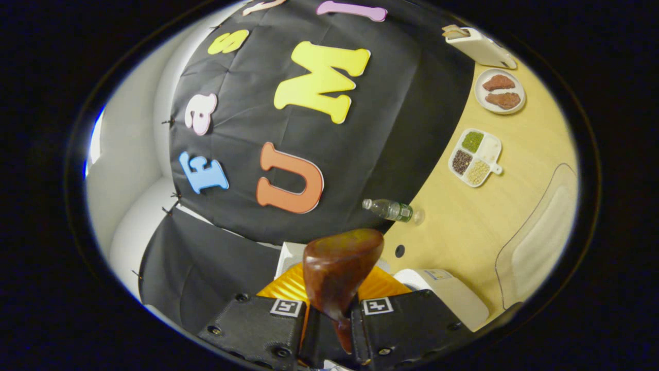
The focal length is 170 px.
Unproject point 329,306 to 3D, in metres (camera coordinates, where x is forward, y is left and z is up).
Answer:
(0.062, 0.001, -0.065)

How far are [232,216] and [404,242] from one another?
32.46 inches

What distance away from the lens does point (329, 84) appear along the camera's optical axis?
19.17 inches

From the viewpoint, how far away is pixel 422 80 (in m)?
0.401

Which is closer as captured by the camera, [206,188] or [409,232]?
[409,232]

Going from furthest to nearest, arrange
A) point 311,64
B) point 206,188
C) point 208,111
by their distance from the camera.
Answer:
point 206,188 > point 208,111 > point 311,64

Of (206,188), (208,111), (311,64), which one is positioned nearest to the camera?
(311,64)

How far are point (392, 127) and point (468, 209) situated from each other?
0.404 meters

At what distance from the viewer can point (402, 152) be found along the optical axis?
0.572 metres

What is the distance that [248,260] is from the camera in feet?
2.675

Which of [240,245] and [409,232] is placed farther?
[240,245]

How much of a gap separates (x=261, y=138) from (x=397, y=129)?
53.3cm

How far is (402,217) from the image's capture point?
482mm

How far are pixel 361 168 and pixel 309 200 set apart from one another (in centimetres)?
26.6

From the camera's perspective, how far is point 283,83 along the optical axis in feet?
1.636

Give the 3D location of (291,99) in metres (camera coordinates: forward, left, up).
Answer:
(0.533, 0.154, 0.388)

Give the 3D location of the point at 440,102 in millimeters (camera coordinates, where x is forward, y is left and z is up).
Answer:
(434, -405, 366)

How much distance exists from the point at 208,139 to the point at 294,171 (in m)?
0.497

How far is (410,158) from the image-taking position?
0.579 m

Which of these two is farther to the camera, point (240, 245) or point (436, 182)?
point (240, 245)

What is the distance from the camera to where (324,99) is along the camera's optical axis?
1.712ft

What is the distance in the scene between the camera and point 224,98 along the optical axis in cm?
53.1

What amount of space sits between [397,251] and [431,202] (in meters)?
0.256
